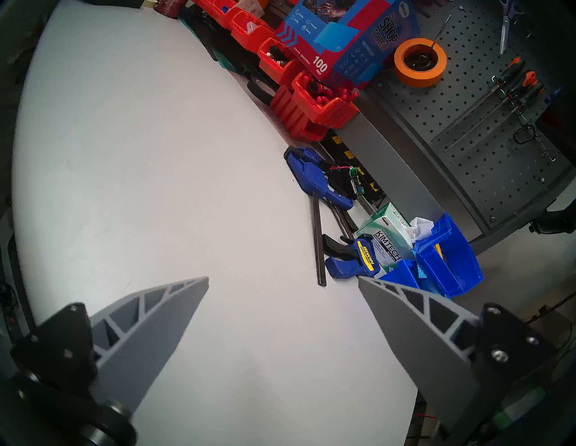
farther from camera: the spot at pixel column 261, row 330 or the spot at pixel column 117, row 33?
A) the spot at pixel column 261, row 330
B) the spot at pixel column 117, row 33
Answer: B) the spot at pixel column 117, row 33
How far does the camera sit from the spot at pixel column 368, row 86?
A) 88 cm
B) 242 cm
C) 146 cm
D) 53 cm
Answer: D) 53 cm
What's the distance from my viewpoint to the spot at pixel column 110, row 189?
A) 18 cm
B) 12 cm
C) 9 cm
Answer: A) 18 cm
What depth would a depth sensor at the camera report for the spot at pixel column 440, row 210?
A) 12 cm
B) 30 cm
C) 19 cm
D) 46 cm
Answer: D) 46 cm
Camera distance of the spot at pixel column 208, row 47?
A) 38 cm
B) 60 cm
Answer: B) 60 cm
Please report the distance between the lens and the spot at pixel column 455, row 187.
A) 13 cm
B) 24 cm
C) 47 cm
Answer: C) 47 cm
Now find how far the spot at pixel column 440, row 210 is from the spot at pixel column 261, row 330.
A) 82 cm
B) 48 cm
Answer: B) 48 cm
